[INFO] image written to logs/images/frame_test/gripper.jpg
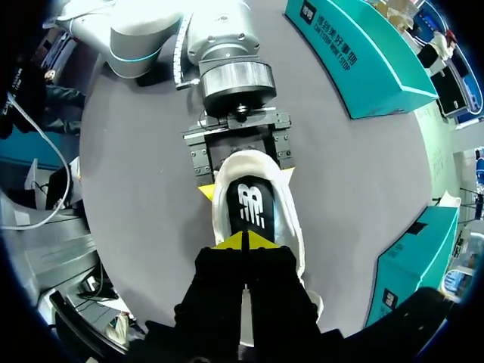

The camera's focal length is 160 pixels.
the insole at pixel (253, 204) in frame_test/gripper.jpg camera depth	20 centimeters
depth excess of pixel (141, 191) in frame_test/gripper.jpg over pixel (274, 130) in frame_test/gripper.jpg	4 centimeters
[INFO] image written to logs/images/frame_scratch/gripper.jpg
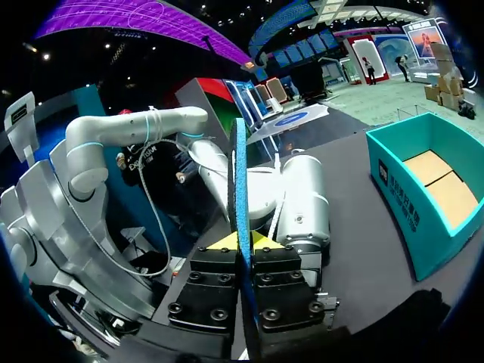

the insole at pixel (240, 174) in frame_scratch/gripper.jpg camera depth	11 centimeters
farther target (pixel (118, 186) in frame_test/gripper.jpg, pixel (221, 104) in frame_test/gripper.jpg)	Pixel (118, 186) in frame_test/gripper.jpg
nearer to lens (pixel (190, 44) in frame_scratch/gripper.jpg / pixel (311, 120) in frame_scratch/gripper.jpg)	Pixel (311, 120) in frame_scratch/gripper.jpg
